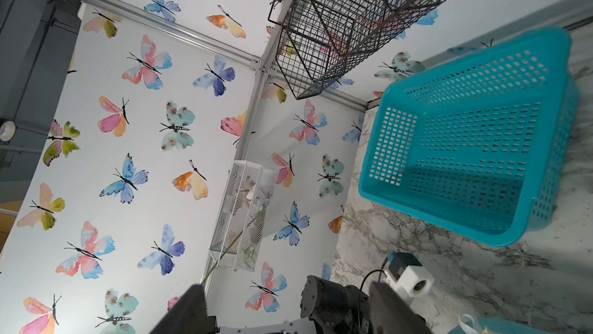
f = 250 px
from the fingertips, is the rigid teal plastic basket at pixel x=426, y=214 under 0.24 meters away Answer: no
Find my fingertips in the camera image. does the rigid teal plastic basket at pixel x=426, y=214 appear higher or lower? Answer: higher
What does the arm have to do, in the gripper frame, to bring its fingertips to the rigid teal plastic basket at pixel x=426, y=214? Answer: right 0.230 meters, then down 0.170 meters, then forward 0.263 meters
